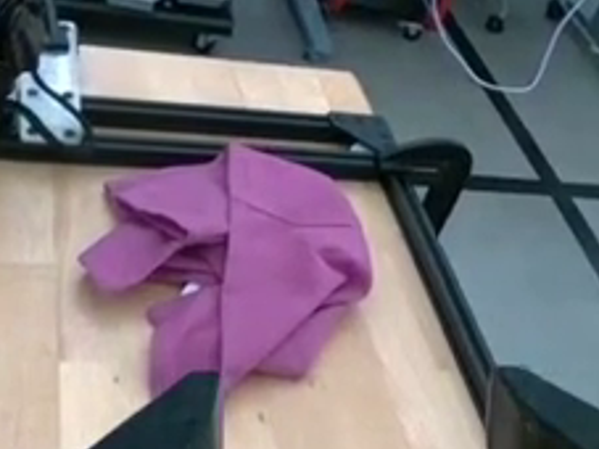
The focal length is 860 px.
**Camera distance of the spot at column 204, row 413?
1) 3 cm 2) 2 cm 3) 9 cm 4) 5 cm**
3)

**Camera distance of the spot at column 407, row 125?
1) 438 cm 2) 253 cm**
2)

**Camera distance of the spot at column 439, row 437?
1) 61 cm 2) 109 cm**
1)

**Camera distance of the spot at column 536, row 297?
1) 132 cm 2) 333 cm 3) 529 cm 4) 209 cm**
4)

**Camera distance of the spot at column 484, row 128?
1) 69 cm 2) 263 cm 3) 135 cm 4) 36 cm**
2)

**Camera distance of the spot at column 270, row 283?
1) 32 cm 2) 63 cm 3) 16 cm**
2)

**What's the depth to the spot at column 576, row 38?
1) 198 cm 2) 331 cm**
2)

